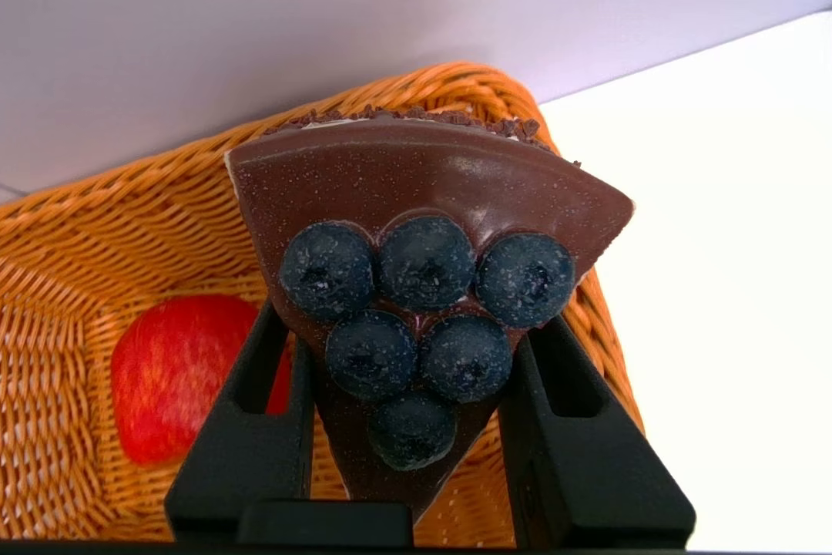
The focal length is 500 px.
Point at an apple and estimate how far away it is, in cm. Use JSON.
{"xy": [177, 348], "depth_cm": 19.4}
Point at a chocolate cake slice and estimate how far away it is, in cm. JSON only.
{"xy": [434, 230], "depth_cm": 7.6}
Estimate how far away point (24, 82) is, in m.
0.16
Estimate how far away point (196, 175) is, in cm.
20.9
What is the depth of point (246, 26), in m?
0.16
